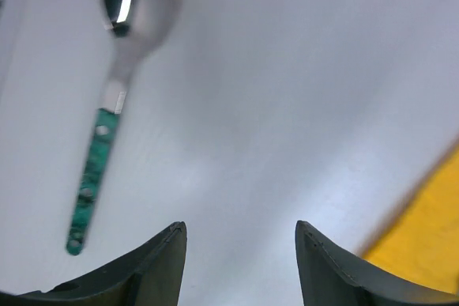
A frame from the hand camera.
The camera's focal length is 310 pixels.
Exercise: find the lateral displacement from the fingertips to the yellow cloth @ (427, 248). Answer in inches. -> right 5.3 in
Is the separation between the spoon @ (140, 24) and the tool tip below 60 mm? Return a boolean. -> false
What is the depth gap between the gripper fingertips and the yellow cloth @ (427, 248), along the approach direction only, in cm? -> 2.9 cm
